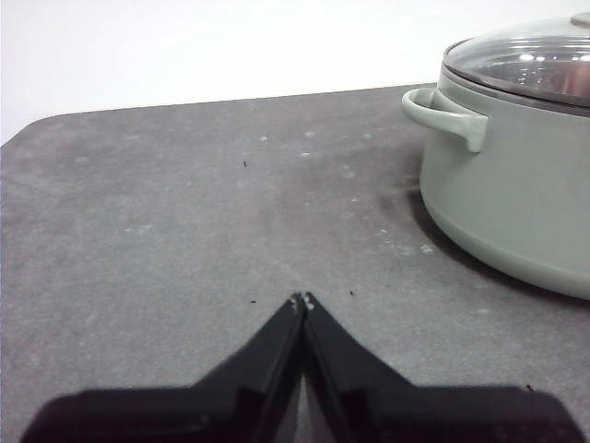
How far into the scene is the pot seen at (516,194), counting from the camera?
262 millimetres

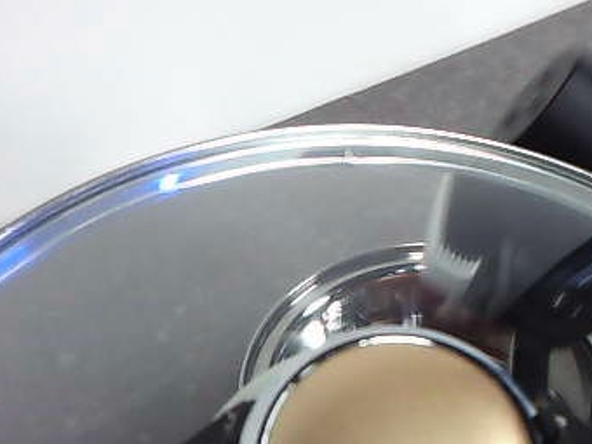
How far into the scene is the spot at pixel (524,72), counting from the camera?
1001 millimetres

